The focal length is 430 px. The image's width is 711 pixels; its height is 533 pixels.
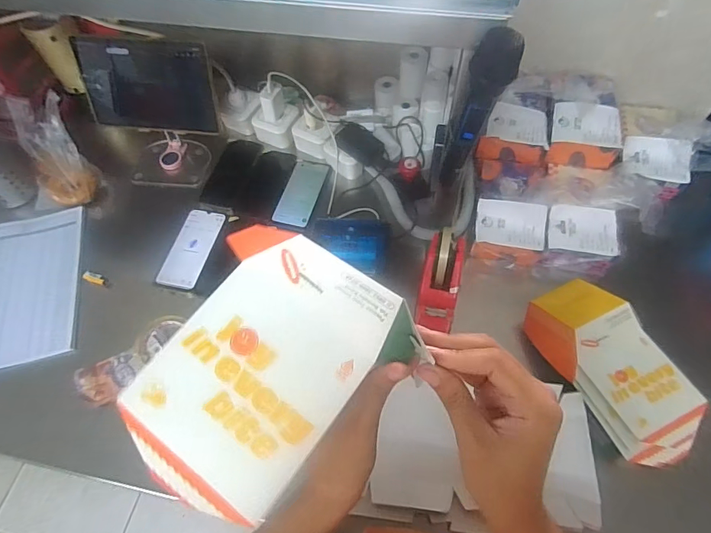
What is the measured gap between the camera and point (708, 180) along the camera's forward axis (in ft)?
2.609

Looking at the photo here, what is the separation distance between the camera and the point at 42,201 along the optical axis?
32.30 inches

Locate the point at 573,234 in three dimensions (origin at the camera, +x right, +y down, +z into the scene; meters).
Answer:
(0.347, -0.051, 0.683)

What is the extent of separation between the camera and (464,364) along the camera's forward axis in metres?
0.269

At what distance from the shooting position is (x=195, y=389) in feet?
0.834

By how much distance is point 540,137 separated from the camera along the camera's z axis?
714mm

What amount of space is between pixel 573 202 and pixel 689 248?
379 millimetres

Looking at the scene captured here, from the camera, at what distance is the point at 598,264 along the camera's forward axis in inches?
27.61

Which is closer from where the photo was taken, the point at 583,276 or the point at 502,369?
the point at 502,369

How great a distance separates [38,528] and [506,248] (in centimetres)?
142.8

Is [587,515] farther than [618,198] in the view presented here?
No

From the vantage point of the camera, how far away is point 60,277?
749 millimetres

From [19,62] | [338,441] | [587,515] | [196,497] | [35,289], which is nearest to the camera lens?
[196,497]

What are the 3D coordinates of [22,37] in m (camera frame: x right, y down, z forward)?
(-0.661, -0.455, 0.833)

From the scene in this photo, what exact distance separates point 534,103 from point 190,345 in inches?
28.18

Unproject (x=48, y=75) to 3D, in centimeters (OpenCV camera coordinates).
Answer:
(-64.9, -40.4, 89.0)

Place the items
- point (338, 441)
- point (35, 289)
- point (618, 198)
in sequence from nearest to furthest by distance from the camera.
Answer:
point (338, 441)
point (618, 198)
point (35, 289)

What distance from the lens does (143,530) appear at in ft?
4.009

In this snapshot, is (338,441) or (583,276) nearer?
(338,441)

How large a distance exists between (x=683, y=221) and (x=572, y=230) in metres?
0.364

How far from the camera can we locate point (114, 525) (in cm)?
121.9

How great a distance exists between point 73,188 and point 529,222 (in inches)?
32.75

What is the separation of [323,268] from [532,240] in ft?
1.649
